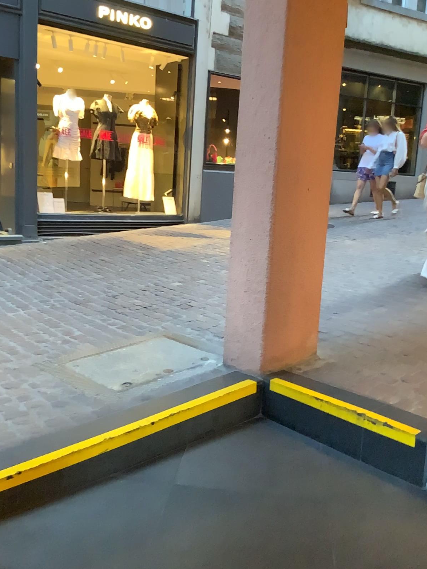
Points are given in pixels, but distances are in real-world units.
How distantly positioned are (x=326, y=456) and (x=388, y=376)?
61 centimetres

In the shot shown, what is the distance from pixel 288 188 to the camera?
2.86 metres

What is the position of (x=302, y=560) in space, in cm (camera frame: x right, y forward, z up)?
(28, 185, -88)

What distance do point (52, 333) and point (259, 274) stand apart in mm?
1477

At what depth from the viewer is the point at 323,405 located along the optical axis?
8.73ft

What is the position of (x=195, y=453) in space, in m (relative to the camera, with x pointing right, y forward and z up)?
(-0.08, 2.52, -0.74)

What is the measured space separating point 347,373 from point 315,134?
1.25 metres

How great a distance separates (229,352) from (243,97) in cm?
132

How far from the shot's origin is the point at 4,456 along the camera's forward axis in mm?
2092

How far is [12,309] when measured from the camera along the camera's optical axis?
4.16 meters

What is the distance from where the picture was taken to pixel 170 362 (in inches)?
123

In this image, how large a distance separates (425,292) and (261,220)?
2.15m

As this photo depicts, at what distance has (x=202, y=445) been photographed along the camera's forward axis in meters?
2.60

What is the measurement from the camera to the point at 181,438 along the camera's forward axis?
101 inches

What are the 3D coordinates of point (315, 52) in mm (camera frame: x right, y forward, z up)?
(506, 2796, 1154)

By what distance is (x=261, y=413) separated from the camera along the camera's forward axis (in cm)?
291

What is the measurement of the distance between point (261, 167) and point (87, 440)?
1.54 metres

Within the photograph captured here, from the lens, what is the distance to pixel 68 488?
7.05 ft
